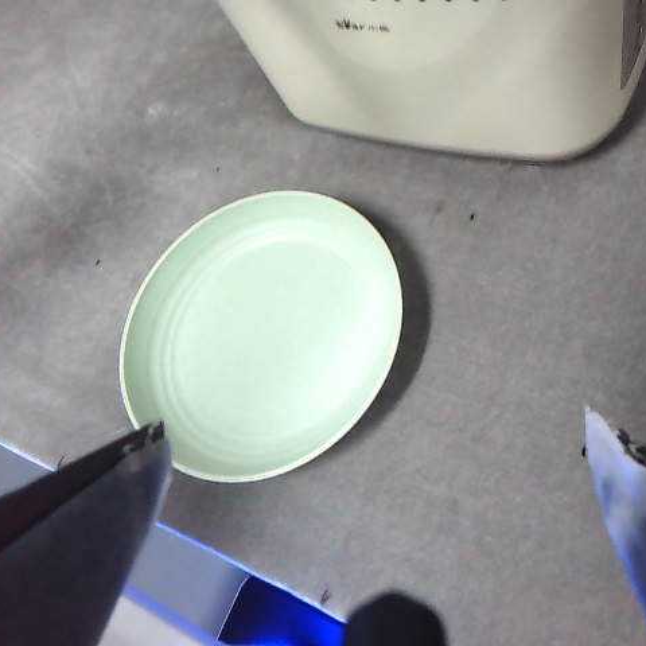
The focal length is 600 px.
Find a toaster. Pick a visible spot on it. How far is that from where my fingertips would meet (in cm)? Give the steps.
Where the fingertips would meet: pixel (383, 438), depth ≈ 13.4 cm
Toaster: pixel (529, 80), depth ≈ 31.6 cm
Ahead = object depth - fingertip depth = 31.6 - 13.4 = 18.2 cm
Right of the fingertips ≈ 7.6 cm
Down from the fingertips ≈ -15.1 cm
Straight-line distance = √(ahead² + right² + down²) = √(18.2² + 7.6² + (-15.1)²) = 24.8 cm
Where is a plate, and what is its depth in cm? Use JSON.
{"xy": [260, 337], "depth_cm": 40.1}
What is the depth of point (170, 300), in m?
0.430
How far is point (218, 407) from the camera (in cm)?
39.2
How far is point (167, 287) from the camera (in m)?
0.429
